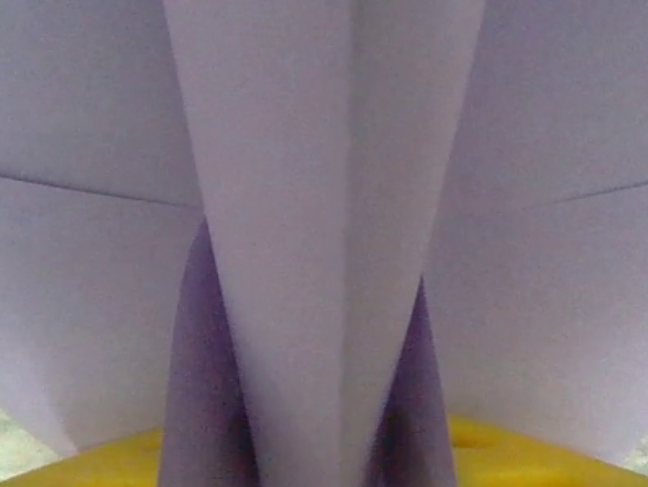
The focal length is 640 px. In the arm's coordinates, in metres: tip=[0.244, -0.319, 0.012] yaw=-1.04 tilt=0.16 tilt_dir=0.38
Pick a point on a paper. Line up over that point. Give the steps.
Paper: at (490, 52)
Spot straight below the gripper: (318, 441)
Error right in the picture: about 0.021 m
Error up in the picture: about 0.055 m
Picture right, in the arm's axes = (cos(yaw), sin(yaw)) = (cos(-1.04), sin(-1.04)) = (0.506, -0.862)
Picture up, in the arm's axes = (-sin(yaw), cos(yaw)) = (0.862, 0.506)
Move = error right * picture right + error up * picture up = 0.021 * (0.506, -0.862) + 0.055 * (0.862, 0.506) = (0.058, 0.010) m
Target = tip + move = (0.244, -0.319) + (0.058, 0.010) = (0.302, -0.309) m
Length of the move = sqrt(0.058^2 + 0.010^2) = 0.059 m
Lined up before the move (within 0.02 m)? 0.059 >= 0.02, so no
